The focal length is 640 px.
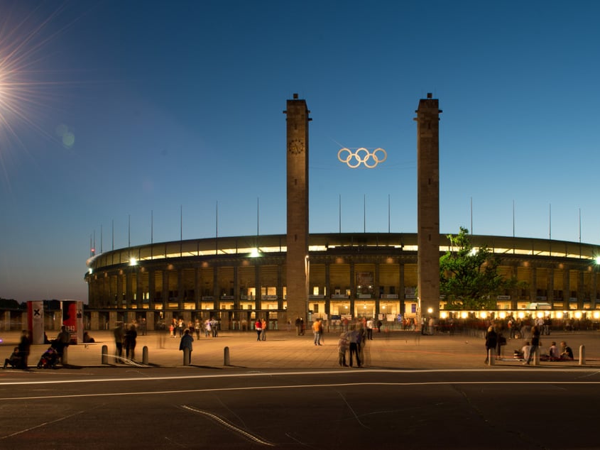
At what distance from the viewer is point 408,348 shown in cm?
3682

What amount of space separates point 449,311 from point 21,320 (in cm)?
4497

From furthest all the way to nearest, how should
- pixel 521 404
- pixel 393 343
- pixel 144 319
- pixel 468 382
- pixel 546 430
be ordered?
pixel 144 319 → pixel 393 343 → pixel 468 382 → pixel 521 404 → pixel 546 430

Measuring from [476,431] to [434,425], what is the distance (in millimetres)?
847

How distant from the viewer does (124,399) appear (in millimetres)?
15729

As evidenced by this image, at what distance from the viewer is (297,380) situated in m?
20.3

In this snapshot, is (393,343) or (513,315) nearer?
(393,343)

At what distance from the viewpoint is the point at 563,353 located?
28205mm

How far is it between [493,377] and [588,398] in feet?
16.7

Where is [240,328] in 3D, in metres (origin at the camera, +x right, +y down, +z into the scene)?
(-6.69, 11.66, 71.57)

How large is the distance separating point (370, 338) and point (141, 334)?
71.0ft

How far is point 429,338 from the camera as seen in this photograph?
49.6 m

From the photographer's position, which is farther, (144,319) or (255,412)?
(144,319)

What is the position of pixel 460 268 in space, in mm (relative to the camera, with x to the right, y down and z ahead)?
(19406, 5285, 77780)

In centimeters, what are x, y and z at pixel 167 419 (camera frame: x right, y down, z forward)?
(-266, 393, 1283)

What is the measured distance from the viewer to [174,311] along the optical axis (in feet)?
238

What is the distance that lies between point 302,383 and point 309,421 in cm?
656

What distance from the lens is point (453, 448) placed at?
34.0ft

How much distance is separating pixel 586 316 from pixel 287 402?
63.3 m

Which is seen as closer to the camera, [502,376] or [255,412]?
[255,412]

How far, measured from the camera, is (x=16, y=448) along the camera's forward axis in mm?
10331

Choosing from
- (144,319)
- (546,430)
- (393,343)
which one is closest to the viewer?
(546,430)

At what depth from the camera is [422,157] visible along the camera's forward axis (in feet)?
226
